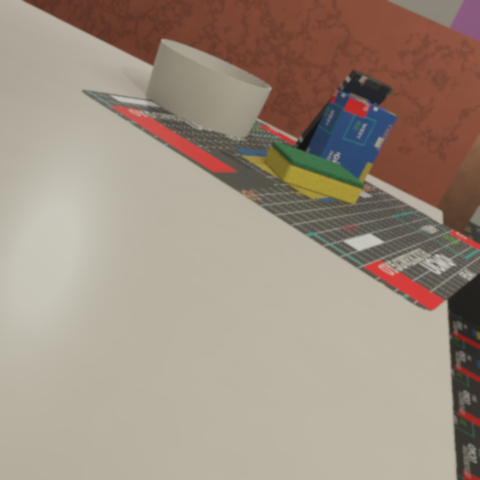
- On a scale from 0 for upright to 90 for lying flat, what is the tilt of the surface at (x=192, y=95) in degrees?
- approximately 4 degrees
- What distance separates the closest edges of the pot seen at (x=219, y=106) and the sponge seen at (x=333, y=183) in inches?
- approximately 2.9 inches
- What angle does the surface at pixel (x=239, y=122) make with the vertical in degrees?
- approximately 5 degrees
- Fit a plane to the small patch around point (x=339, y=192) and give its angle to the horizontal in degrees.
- approximately 90 degrees
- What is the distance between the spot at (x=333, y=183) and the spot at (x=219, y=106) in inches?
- approximately 6.7 inches
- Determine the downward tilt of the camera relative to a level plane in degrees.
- approximately 20 degrees
